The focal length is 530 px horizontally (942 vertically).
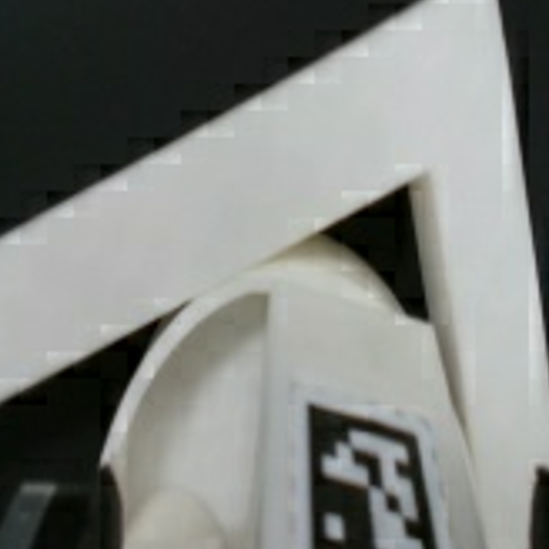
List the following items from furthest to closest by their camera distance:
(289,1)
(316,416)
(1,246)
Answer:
1. (289,1)
2. (1,246)
3. (316,416)

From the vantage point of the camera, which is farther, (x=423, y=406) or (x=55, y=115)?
(x=55, y=115)

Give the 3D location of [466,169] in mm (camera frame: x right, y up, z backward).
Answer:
(44, 14, -119)

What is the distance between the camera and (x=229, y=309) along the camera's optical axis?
5.55 inches

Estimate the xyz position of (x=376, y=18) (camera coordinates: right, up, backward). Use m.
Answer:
(0.028, 0.040, -0.143)

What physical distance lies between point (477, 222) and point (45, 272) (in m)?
0.10

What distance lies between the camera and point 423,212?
0.13 metres

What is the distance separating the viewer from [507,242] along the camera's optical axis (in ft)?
0.40

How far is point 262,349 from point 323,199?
0.122 feet

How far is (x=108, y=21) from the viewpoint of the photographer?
0.476ft

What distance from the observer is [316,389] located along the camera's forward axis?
94mm

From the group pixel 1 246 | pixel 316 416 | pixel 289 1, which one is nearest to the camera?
pixel 316 416

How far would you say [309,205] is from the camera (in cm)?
12.1

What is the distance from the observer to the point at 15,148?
0.15 m

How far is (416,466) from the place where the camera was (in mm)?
89

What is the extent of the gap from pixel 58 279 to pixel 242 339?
4.8 centimetres

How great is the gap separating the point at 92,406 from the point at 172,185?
59 millimetres

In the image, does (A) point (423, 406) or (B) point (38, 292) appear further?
(B) point (38, 292)

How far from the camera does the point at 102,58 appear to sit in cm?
14.6

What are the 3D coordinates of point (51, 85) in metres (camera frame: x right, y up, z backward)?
(-0.061, 0.029, -0.148)

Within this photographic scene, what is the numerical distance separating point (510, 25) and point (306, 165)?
67 mm

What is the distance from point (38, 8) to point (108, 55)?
2.0cm
